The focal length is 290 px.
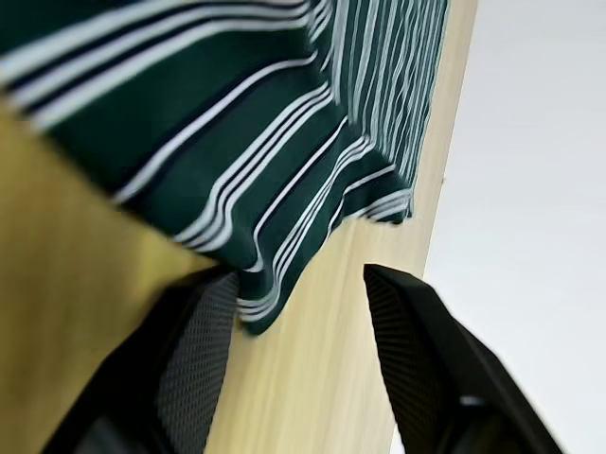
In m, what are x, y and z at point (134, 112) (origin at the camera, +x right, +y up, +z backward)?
(-0.038, 0.030, -0.065)

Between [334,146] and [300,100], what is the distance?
37mm

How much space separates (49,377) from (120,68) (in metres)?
0.070

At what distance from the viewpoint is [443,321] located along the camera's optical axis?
6.3cm

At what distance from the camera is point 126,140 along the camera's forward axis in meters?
0.065

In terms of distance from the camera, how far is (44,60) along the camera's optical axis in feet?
0.165

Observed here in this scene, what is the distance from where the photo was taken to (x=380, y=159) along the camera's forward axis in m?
0.180

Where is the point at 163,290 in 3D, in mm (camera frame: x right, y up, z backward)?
(-38, -13, -79)

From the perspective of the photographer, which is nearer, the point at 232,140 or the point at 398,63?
the point at 232,140

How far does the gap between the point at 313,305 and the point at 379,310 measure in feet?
0.273

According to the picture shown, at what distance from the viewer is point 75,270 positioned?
0.064 metres

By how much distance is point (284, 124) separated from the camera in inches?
4.16

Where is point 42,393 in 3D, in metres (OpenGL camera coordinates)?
(-0.058, -0.033, -0.063)

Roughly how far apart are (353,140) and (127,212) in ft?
0.414

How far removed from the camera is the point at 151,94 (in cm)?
6.7

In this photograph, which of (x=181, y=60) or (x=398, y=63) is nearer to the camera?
(x=181, y=60)

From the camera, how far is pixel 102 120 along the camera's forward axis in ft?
0.198

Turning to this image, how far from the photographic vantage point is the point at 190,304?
71 mm

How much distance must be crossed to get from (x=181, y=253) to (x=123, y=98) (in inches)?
1.56

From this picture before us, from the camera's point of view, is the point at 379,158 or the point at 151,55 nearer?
the point at 151,55

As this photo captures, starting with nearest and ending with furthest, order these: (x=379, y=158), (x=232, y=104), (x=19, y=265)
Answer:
(x=19, y=265), (x=232, y=104), (x=379, y=158)

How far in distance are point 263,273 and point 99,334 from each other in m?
0.056

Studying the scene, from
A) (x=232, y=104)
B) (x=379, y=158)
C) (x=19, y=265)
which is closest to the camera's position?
(x=19, y=265)
